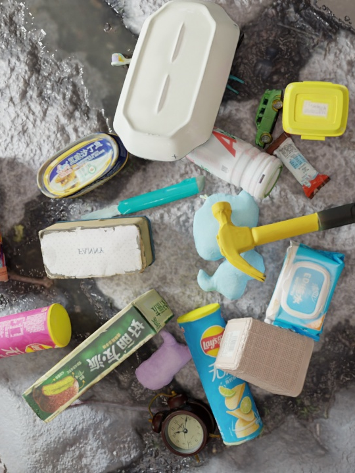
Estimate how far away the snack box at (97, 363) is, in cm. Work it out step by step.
Opposite edges: (33, 410), (164, 300)
Actual size ≈ 27.0 cm
Apparent size = √((164 - 33)² + (410 - 300)²) = 171 px
Focal length ≈ 600 px
Depth = focal length × actual size / apparent size = 600 × 27.0 / 171 = 94.7 cm
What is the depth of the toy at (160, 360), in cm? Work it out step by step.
Opposite edges: (178, 342), (144, 387)
Actual size ≈ 9.1 cm
Apparent size = √((178 - 144)² + (387 - 342)²) = 56 px
Depth = focal length × actual size / apparent size = 600 × 9.1 / 56 = 97.5 cm
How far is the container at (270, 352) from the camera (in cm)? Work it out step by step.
Opposite edges: (220, 342), (307, 370)
Actual size ≈ 13.5 cm
Apparent size = √((307 - 220)² + (370 - 342)²) = 91 px
Depth = focal length × actual size / apparent size = 600 × 13.5 / 91 = 89.0 cm
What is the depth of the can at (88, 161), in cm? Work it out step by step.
Opposite edges: (40, 191), (121, 142)
Actual size ≈ 15.0 cm
Apparent size = √((121 - 40)² + (191 - 142)²) = 95 px
Depth = focal length × actual size / apparent size = 600 × 15.0 / 95 = 94.7 cm
